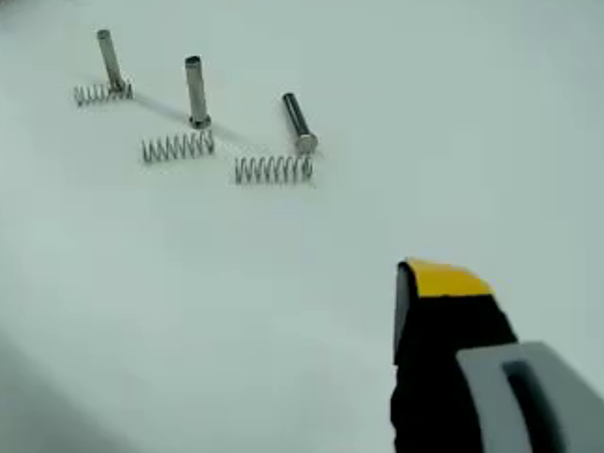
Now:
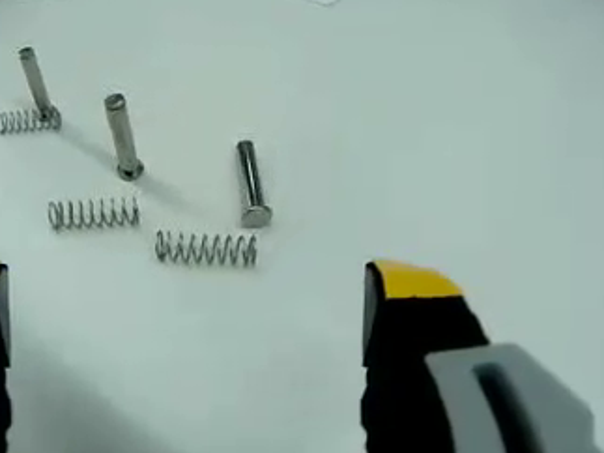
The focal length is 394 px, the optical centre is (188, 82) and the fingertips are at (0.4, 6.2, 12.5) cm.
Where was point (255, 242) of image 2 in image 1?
[310, 160]
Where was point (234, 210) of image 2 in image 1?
[287, 142]
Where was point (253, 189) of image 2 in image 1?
[299, 127]
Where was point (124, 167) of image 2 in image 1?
[195, 118]
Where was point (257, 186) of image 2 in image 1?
[302, 124]
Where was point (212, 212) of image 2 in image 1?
[270, 144]
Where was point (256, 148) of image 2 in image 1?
[296, 99]
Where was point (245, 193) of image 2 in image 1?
[294, 130]
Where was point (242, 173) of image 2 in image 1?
[289, 115]
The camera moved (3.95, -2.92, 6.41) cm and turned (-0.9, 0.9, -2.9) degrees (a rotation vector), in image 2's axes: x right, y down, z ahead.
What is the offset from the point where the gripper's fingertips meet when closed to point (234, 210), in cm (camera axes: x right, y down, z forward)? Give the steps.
In image 1: (287, 142)
Lens distortion: small
Corrected for the turn = (287, 142) rotated by (0.9, -0.9, 2.9) degrees = (277, 140)
Disparity in y = 140 − 210 = -70 px
Pixels from centre = 140 − 82 = 58 px
Depth = (focal length × move down − pixels from centre × move ahead) ÷ disparity = (394 × (-2.92) − 58 × 6.41) ÷ (-70) = (-1150.48 − 371.78) ÷ (-70) = -1522.26 ÷ (-70) = 21.7 cm
Right of the camera ≈ 2.7 cm
Down from the camera ≈ 7.3 cm
Offset = (right, down, depth) − fingertips = (2.7, 7.3, 21.7) − (0.4, 6.2, 12.5) = (2.3, 1.1, 9.2) cm
Would the fingertips close on that exact spot? no
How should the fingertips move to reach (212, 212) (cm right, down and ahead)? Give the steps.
In image 1: (270, 144)
Lens distortion: small
Corrected for the turn = (270, 144) rotated by (0.9, -0.9, 2.9) degrees = (260, 141)
Disparity in y = 141 − 212 = -71 px
Pixels from centre = 141 − 82 = 59 px
Depth = (focal length × move down − pixels from centre × move ahead) ÷ disparity = (394 × (-2.92) − 59 × 6.41) ÷ (-71) = (-1150.48 − 378.19) ÷ (-71) = -1528.67 ÷ (-71) = 21.5 cm
Right of the camera ≈ 1.4 cm
Down from the camera ≈ 7.4 cm
Offset = (right, down, depth) − fingertips = (1.4, 7.4, 21.5) − (0.4, 6.2, 12.5) = (1.0, 1.2, 9.0) cm
Would the fingertips close on that exact spot? no
